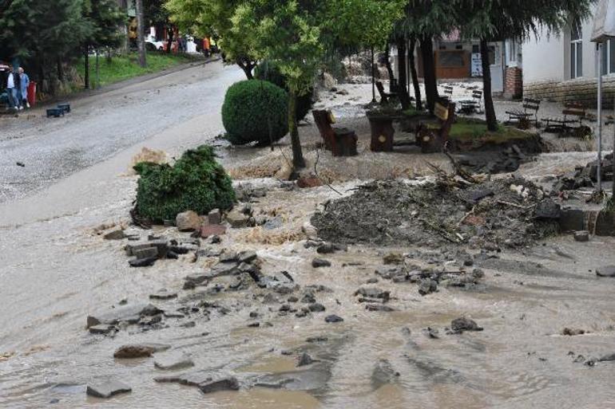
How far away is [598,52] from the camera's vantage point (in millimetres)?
13164

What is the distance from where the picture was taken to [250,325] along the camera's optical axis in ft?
27.0

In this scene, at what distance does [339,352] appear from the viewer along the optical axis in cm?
727

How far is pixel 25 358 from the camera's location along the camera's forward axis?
7.69 meters

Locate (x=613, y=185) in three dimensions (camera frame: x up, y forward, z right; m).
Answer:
(0.25, 12.23, 3.95)

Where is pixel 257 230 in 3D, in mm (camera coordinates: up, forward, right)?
(-347, 12453, -657)

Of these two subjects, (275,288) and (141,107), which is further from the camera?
(141,107)

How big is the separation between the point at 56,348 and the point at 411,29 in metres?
13.4

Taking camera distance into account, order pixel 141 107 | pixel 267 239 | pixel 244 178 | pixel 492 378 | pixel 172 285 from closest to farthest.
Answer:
1. pixel 492 378
2. pixel 172 285
3. pixel 267 239
4. pixel 244 178
5. pixel 141 107

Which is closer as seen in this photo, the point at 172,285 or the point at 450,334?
the point at 450,334

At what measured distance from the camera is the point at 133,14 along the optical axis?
72188 mm

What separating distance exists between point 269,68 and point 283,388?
16.8 m

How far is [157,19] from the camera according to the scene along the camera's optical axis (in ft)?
208

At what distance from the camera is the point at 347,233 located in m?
12.0

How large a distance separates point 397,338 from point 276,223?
5619mm

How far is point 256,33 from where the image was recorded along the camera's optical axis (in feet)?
52.8

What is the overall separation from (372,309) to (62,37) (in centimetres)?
2912

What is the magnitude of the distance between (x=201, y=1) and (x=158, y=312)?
12879 mm

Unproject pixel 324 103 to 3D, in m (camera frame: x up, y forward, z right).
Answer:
(3.58, 33.38, 0.61)

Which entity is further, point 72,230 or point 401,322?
point 72,230

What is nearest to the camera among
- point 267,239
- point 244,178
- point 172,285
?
point 172,285

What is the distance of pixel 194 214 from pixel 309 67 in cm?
440

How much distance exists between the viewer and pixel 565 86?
29.8 metres
